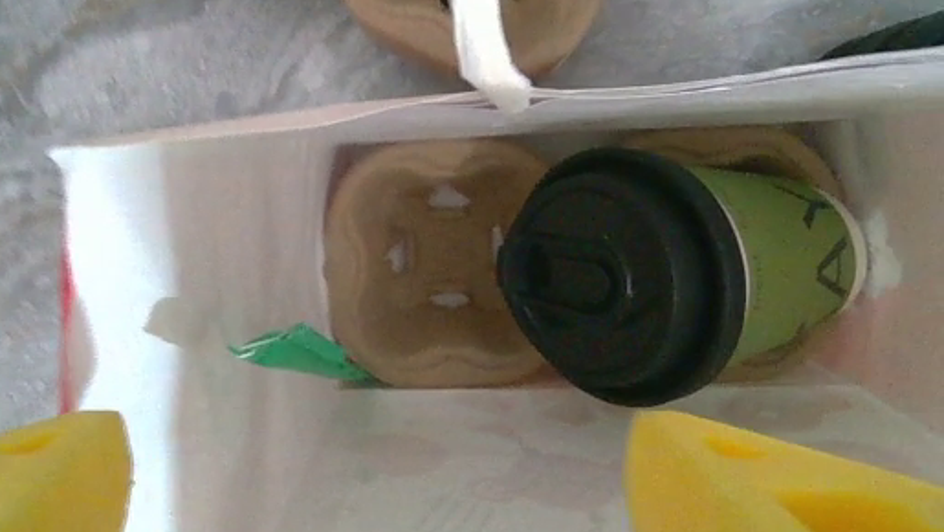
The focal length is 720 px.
Suppose the paper bag at (211, 472) and a cup placed at the exact middle of the image trade positions. Which way does the cup travel, left or right?
1: left
2: right
Answer: 1
Which word wrongly describes where the cardboard carrier is relative to the takeout coffee, left or right?
1: left
2: right
Answer: 2
If grasping right here misses the takeout coffee, was the gripper too far to the left or right in the camera view?
1: right
2: left
Answer: 2
If a grayscale depth render shows close things white and distant things black, which would be blacker, the cardboard carrier or the takeout coffee?
1: the takeout coffee
2: the cardboard carrier
Answer: 2
